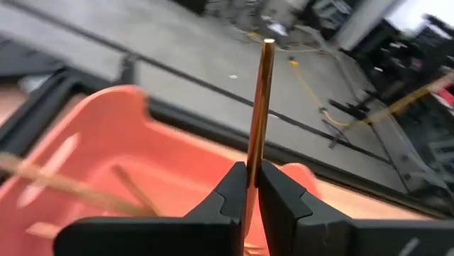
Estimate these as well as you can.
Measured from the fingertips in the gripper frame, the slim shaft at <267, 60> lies five millimetres to the right, fifty millimetres up and one millimetre forward.
